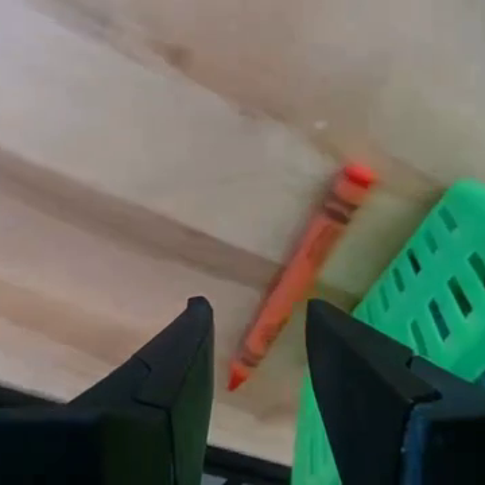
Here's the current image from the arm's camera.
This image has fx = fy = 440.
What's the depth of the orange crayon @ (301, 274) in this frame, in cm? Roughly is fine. 13
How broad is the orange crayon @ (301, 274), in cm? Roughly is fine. 1
